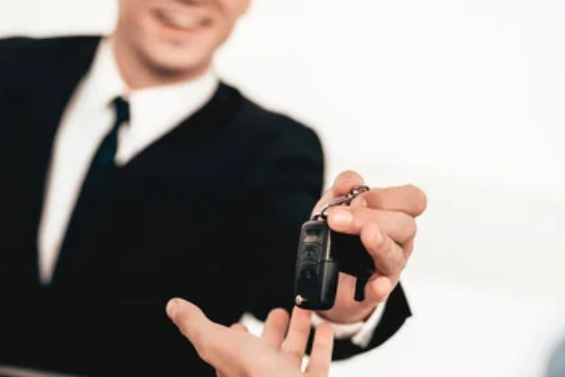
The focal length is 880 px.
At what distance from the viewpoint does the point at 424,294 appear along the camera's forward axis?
109 cm

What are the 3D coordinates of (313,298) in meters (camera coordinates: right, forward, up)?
(0.03, 0.80, -0.10)

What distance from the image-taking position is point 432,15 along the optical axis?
3.72 ft

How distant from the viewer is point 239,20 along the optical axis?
3.87 feet

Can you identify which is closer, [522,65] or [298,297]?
[298,297]

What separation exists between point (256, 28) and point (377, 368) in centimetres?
47

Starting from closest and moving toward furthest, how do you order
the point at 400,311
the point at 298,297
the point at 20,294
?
the point at 298,297 < the point at 400,311 < the point at 20,294

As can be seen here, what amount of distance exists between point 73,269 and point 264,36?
0.40 meters

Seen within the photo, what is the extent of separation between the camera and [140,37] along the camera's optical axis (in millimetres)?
1203

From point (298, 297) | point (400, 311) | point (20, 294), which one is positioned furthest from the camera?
point (20, 294)

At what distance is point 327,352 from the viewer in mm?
789

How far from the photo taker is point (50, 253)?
121 cm

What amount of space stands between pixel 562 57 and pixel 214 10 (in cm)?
46

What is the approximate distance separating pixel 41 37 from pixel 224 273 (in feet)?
1.36

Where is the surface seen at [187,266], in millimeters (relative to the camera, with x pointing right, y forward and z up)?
(-124, 1156, -102)

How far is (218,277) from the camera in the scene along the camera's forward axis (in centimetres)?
114

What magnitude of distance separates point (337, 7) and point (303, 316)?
49 centimetres

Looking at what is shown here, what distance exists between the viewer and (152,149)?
1192mm

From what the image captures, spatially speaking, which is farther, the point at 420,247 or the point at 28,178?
the point at 28,178

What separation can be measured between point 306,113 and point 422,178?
0.58 feet

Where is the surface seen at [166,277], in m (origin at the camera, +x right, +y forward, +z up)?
(-0.15, 1.16, -0.12)

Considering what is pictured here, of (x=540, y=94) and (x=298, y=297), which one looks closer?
(x=298, y=297)

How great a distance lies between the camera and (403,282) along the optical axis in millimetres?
995
